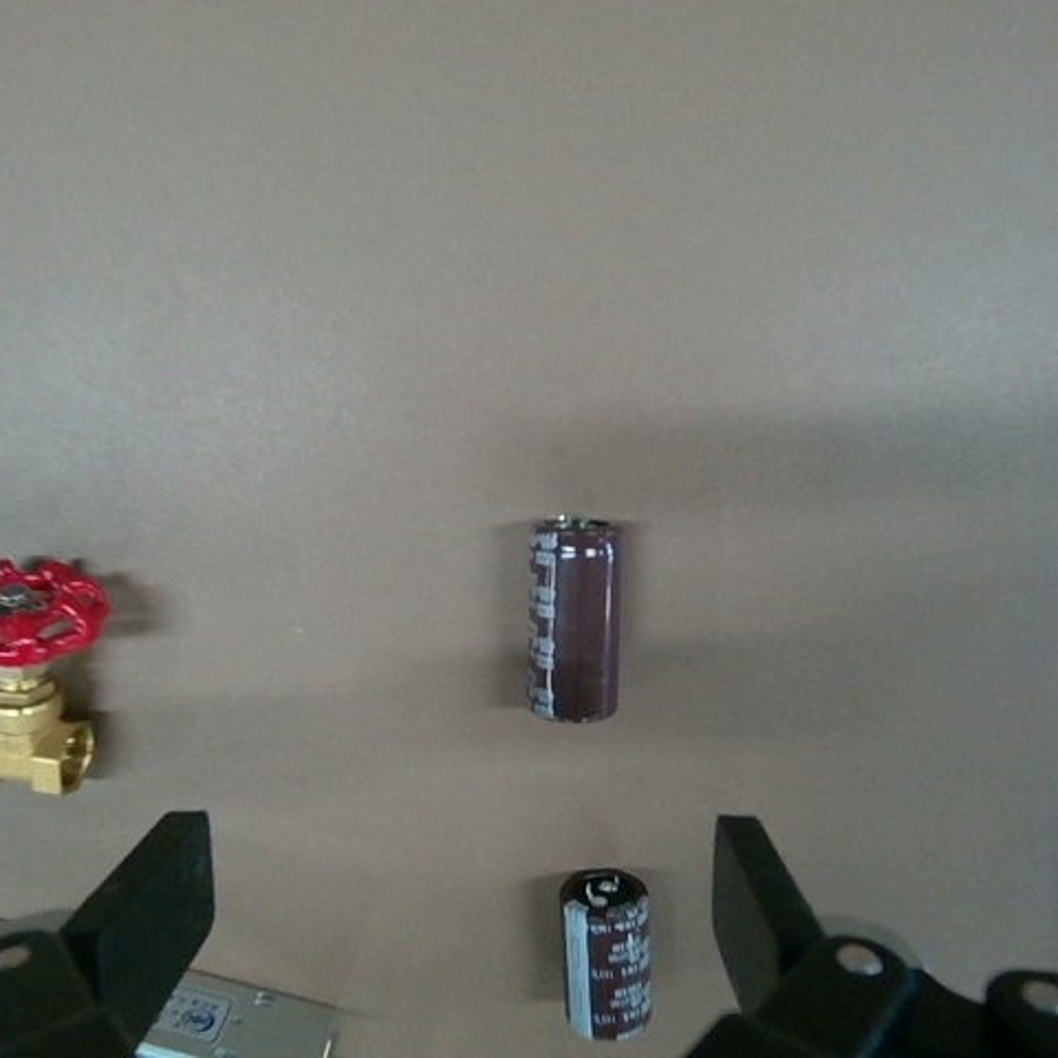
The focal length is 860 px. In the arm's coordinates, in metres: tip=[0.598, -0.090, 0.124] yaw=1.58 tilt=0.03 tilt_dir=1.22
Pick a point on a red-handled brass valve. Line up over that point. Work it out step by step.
Red-handled brass valve: at (14, 697)
Where the gripper would land: (477, 682)
Error right in the picture ≈ -0.145 m
Error up in the picture ≈ 0.005 m
Picture right, in the arm's axes = (cos(yaw), sin(yaw)) = (cos(1.58), sin(1.58)) = (-0.009, 1.000)
Picture up, in the arm's axes = (-sin(yaw), cos(yaw)) = (-1.000, -0.009)
Move = error right · picture right + error up · picture up = -0.145 · (-0.009, 1.000) + 0.005 · (-1.000, -0.009) = (-0.004, -0.145) m
New position = tip + move = (0.598, -0.090) + (-0.004, -0.145) = (0.594, -0.235) m
Length of the move = √((-0.004)² + (-0.145)²) = 0.145 m
Lined up before moving (within 0.02 m)? 0.145 ≥ 0.02, so no
